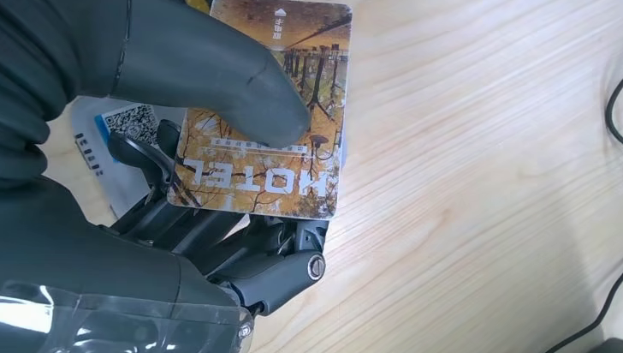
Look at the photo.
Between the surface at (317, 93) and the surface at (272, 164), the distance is 2.9 cm.
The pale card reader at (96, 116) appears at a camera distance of 16.0 cm.
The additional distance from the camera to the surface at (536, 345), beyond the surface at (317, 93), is 21.6 cm.
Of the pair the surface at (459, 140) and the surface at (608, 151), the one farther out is the surface at (608, 151).
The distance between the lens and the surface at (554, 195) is 32.8 cm.
